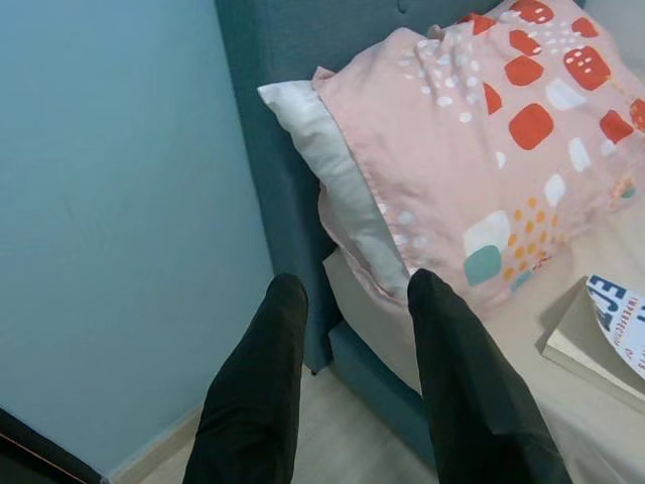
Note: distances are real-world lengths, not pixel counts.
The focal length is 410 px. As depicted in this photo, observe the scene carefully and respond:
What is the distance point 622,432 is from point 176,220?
0.594 metres

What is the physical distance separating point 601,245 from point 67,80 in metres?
0.718

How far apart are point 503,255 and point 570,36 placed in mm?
385

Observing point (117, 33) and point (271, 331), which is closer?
point (271, 331)

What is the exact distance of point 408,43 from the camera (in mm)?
525

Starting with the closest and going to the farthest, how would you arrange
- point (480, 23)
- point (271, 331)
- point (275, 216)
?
point (271, 331)
point (480, 23)
point (275, 216)

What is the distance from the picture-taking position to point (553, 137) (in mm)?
530

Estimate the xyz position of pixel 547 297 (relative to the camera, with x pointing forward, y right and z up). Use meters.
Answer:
(0.545, 0.297, -0.080)

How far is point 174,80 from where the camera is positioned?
1.601 ft

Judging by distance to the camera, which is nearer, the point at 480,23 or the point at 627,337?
the point at 627,337

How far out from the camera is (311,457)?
863mm

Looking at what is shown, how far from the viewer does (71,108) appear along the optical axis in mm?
433

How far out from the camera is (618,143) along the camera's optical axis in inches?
22.99

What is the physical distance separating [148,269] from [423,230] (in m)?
0.400

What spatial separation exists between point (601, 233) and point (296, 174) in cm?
47.0

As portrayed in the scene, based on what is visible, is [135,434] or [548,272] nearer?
[548,272]

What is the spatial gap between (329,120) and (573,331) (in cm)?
38.3

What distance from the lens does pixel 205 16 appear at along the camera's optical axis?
474 millimetres

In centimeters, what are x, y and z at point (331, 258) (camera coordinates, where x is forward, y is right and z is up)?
(66.7, 0.9, -3.3)

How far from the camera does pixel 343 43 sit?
0.511 metres

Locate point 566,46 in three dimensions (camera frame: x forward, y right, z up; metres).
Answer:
(0.600, 0.355, 0.282)

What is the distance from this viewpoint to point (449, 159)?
46.2cm

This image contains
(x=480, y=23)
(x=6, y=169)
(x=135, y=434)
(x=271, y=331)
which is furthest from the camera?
(x=135, y=434)
